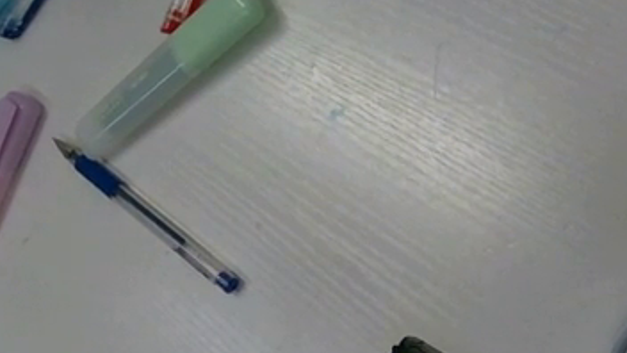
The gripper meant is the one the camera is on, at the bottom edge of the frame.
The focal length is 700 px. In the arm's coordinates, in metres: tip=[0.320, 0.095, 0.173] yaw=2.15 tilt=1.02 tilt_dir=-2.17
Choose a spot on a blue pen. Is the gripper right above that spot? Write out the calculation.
Blue pen: pixel (89, 168)
Where the gripper would land: (406, 319)
Error right in the image: about -0.162 m
Error up in the image: about 0.074 m
Image right, in the arm's axes = (cos(yaw), sin(yaw)) = (cos(2.15), sin(2.15)) = (-0.547, 0.837)
Image up, in the arm's axes = (-sin(yaw), cos(yaw)) = (-0.837, -0.547)
Move = error right * image right + error up * image up = -0.162 * (-0.547, 0.837) + 0.074 * (-0.837, -0.547) = (0.027, -0.176) m
New position = tip + move = (0.320, 0.095) + (0.027, -0.176) = (0.347, -0.081) m
Distance to move = sqrt(0.027^2 + (-0.176)^2) = 0.178 m
Lined up (within 0.02 m)? 0.178 >= 0.02, so no
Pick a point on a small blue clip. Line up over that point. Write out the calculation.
Small blue clip: pixel (18, 20)
Where the gripper would land: (406, 319)
Error right in the image: about -0.219 m
Error up in the image: about 0.164 m
Image right, in the arm's axes = (cos(yaw), sin(yaw)) = (cos(2.15), sin(2.15)) = (-0.547, 0.837)
Image up, in the arm's axes = (-sin(yaw), cos(yaw)) = (-0.837, -0.547)
Move = error right * image right + error up * image up = -0.219 * (-0.547, 0.837) + 0.164 * (-0.837, -0.547) = (-0.017, -0.273) m
New position = tip + move = (0.320, 0.095) + (-0.017, -0.273) = (0.303, -0.178) m
Distance to move = sqrt((-0.017)^2 + (-0.273)^2) = 0.274 m
Lined up already (within 0.02 m)? 0.274 >= 0.02, so no
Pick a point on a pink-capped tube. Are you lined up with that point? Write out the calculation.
Pink-capped tube: pixel (15, 123)
Where the gripper would land: (406, 319)
Error right in the image: about -0.212 m
Error up in the image: about 0.102 m
Image right, in the arm's axes = (cos(yaw), sin(yaw)) = (cos(2.15), sin(2.15)) = (-0.547, 0.837)
Image up, in the arm's axes = (-sin(yaw), cos(yaw)) = (-0.837, -0.547)
Move = error right * image right + error up * image up = -0.212 * (-0.547, 0.837) + 0.102 * (-0.837, -0.547) = (0.031, -0.233) m
New position = tip + move = (0.320, 0.095) + (0.031, -0.233) = (0.351, -0.138) m
Distance to move = sqrt(0.031^2 + (-0.233)^2) = 0.235 m
Lined up (within 0.02 m)? 0.235 >= 0.02, so no
